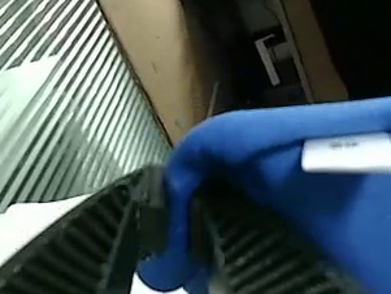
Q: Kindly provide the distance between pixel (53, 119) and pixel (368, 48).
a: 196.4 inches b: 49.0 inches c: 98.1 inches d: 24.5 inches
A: d
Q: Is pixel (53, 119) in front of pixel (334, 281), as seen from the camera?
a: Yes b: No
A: b
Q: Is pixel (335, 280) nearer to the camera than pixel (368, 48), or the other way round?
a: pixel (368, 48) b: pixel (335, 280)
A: b
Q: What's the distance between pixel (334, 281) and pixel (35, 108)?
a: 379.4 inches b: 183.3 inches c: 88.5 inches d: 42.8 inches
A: d
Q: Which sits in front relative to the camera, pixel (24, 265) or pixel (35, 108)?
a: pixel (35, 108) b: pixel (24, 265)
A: b
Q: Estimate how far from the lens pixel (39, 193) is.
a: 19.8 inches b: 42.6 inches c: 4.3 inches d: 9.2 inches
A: b
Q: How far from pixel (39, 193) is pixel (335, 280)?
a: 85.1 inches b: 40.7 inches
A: b
